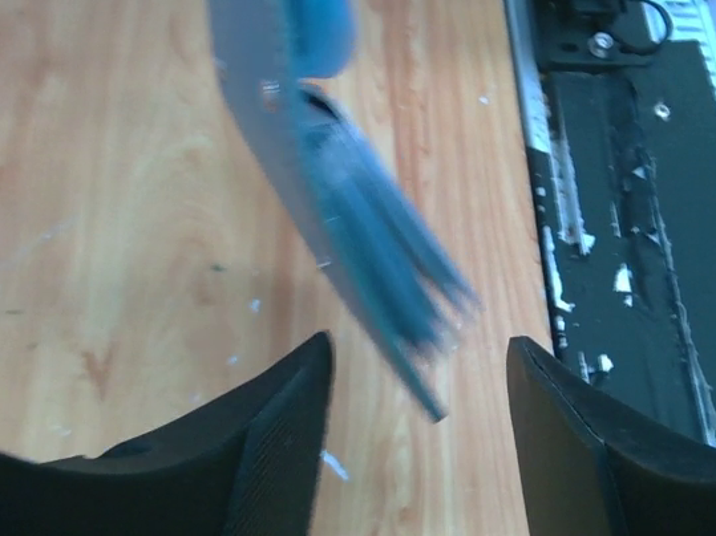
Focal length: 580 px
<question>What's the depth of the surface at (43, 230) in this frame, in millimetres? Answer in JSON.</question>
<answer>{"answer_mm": 280}</answer>
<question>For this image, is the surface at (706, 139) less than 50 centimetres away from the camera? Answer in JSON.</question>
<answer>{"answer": true}</answer>
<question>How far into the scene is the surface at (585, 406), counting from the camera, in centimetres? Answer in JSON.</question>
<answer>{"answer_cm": 9.1}</answer>
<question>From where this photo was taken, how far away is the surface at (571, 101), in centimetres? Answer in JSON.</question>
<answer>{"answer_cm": 31.3}</answer>
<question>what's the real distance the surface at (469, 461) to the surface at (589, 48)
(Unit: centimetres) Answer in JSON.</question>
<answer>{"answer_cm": 23.7}</answer>
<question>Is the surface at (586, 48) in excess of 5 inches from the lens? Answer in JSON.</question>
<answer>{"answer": true}</answer>
